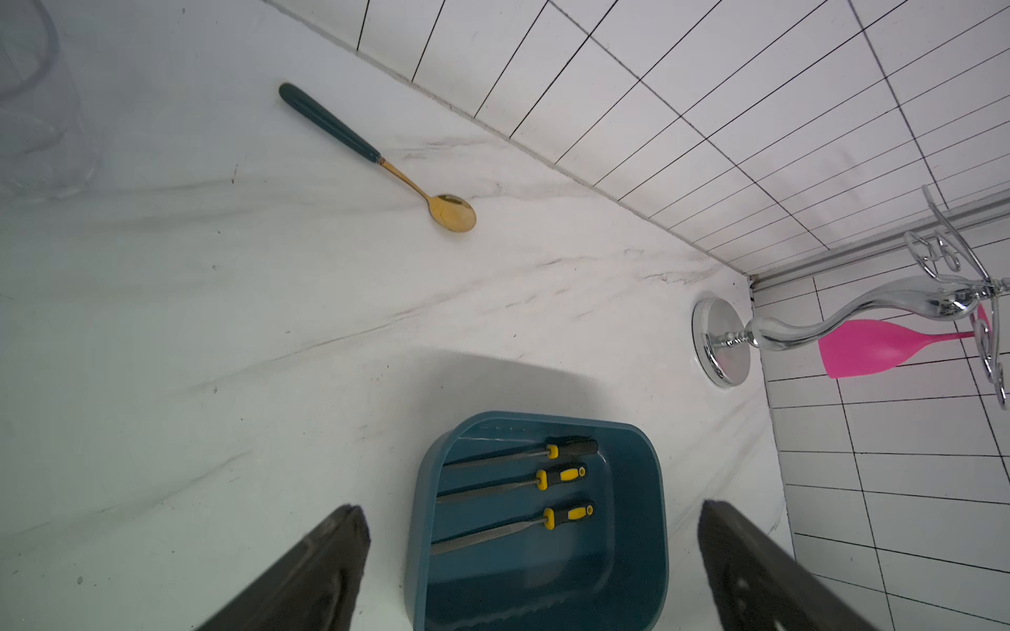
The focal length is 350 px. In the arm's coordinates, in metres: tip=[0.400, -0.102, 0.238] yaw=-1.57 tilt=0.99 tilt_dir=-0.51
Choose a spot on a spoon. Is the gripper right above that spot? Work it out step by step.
Spoon: pixel (450, 211)
Going straight down, the gripper lands at: (345, 478)
Gap right in the picture ≈ 0.059 m
Gap up in the picture ≈ 0.232 m
Picture right, in the arm's axes = (cos(yaw), sin(yaw)) = (cos(-1.57), sin(-1.57)) = (0.001, -1.000)
Picture up, in the arm's axes = (-sin(yaw), cos(yaw)) = (1.000, 0.001)
Move = gap right × picture right + gap up × picture up = 0.059 × (0.001, -1.000) + 0.232 × (1.000, 0.001) = (0.232, -0.059) m
Target = tip + move = (0.400, -0.102) + (0.232, -0.059) = (0.632, -0.161) m
Distance to move = √(0.232² + (-0.059)²) = 0.239 m
Lined up (within 0.02 m)? 0.239 ≥ 0.02, so no
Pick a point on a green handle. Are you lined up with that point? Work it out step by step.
Green handle: pixel (303, 103)
Going straight down, the gripper lands at: (345, 478)
Gap right in the picture ≈ -0.080 m
Gap up in the picture ≈ 0.279 m
Picture right, in the arm's axes = (cos(yaw), sin(yaw)) = (cos(-1.57), sin(-1.57)) = (0.001, -1.000)
Picture up, in the arm's axes = (-sin(yaw), cos(yaw)) = (1.000, 0.001)
Move = gap right × picture right + gap up × picture up = -0.080 × (0.001, -1.000) + 0.279 × (1.000, 0.001) = (0.279, 0.080) m
Target = tip + move = (0.400, -0.102) + (0.279, 0.080) = (0.679, -0.022) m
Distance to move = √(0.279² + 0.080²) = 0.290 m
Lined up (within 0.02 m)? 0.290 ≥ 0.02, so no
